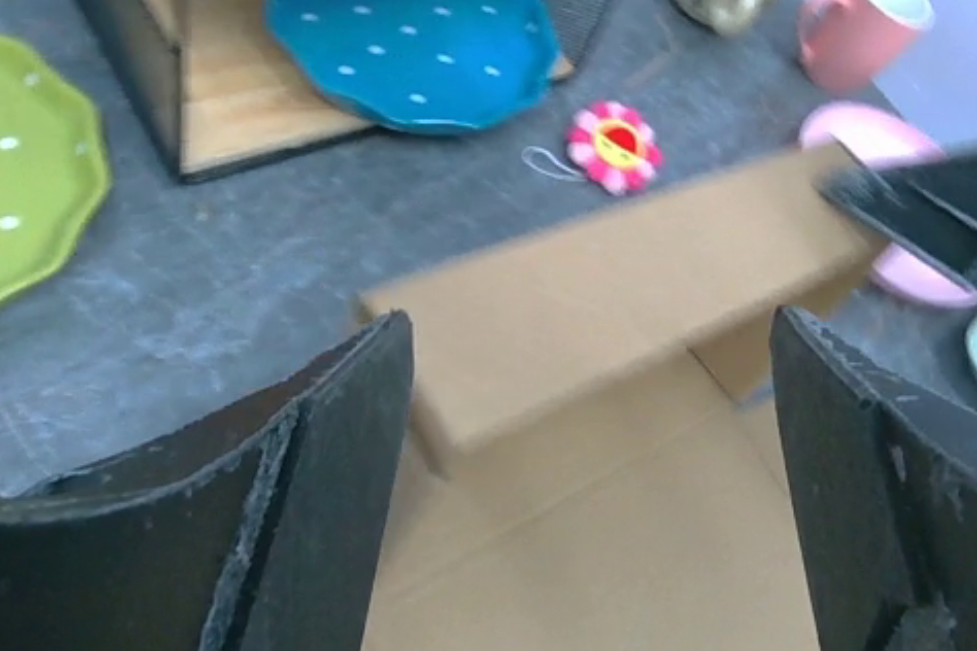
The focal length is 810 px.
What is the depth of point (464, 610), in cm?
37.9
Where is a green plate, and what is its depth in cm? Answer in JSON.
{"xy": [17, 151], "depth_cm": 40.6}
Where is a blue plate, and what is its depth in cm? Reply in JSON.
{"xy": [415, 31], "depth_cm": 54.7}
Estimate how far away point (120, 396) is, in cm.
37.3
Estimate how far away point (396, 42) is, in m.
0.536
